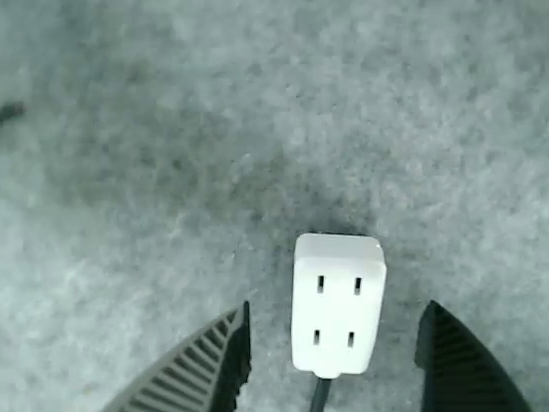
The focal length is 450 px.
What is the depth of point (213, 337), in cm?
10.9
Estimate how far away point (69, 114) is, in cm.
15.1
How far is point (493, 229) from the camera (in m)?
0.159
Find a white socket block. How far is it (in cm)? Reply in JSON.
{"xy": [338, 302], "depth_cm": 14.9}
